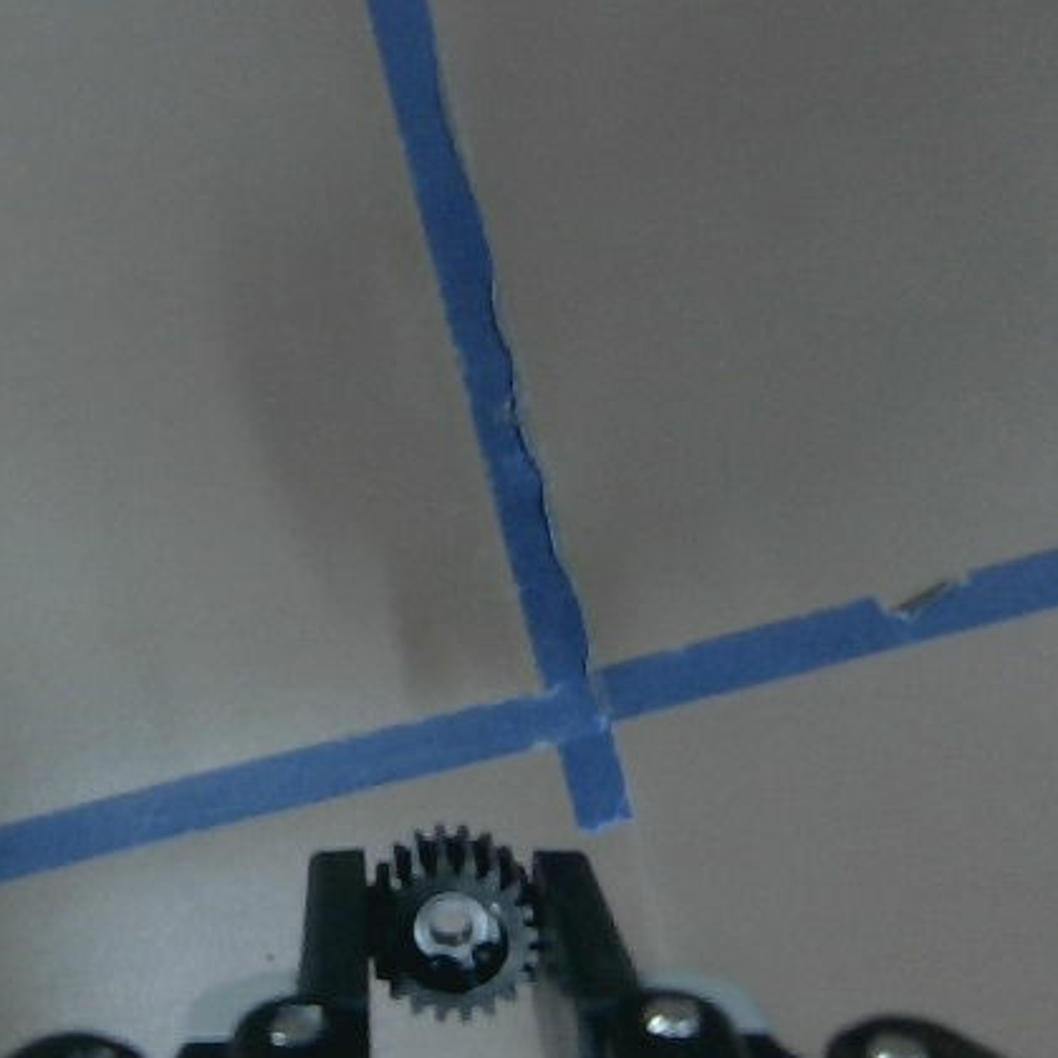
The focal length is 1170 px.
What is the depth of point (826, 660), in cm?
20.4
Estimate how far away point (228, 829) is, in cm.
20.7
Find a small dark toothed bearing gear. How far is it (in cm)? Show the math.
Location: (453, 912)
Opposite edges: (455, 832), (455, 1011)
Size in the image = 1011 − 832 = 179 px
Actual size ≈ 2.1 cm
Distance = focal length × actual size ÷ size in the image = 1170 × 2.1 ÷ 179 = 13.7 cm
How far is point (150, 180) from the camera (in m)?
0.199
